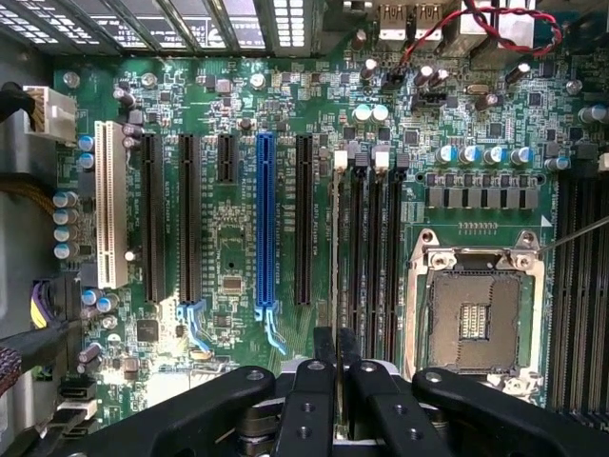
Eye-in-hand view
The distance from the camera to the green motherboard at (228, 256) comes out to 8.1 inches.
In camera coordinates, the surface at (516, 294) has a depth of 8.1 inches.
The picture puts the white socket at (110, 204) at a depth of 7.4 inches.
